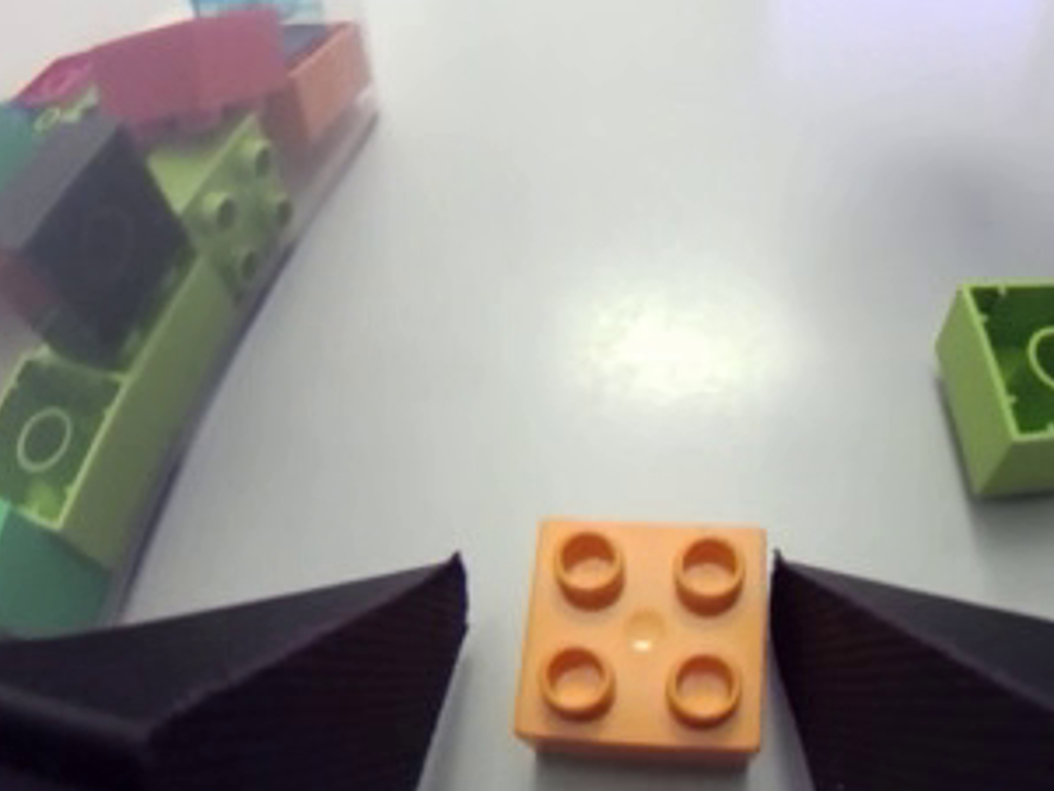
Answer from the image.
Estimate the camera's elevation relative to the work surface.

approx. 120 mm

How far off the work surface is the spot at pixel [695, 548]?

approx. 21 mm

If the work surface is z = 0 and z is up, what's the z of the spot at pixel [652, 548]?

approx. 20 mm

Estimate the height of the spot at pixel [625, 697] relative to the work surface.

approx. 18 mm

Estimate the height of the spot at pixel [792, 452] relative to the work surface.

approx. 0 mm

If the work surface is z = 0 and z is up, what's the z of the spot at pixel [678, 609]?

approx. 19 mm

